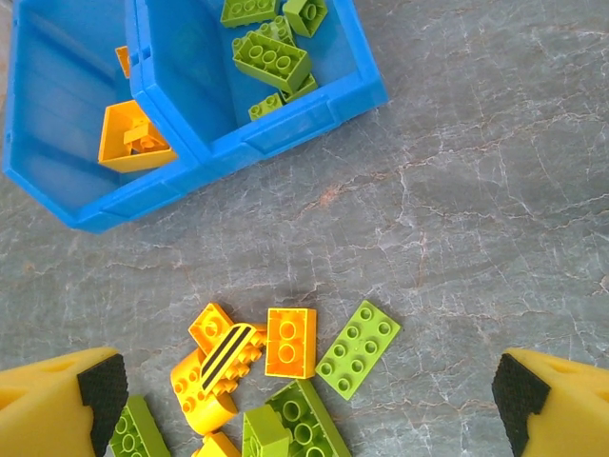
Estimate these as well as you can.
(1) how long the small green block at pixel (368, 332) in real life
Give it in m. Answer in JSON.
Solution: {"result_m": 0.063}
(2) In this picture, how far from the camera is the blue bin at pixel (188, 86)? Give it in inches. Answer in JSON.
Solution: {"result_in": 11.7}
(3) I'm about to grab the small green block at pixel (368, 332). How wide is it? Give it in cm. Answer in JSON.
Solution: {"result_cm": 3.1}
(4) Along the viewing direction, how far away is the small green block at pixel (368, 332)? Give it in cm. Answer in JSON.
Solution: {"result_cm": 26.1}
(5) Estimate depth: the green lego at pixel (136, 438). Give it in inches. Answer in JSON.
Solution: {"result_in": 11.8}
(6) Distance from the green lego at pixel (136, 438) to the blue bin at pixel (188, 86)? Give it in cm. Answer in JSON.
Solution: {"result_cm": 28.8}
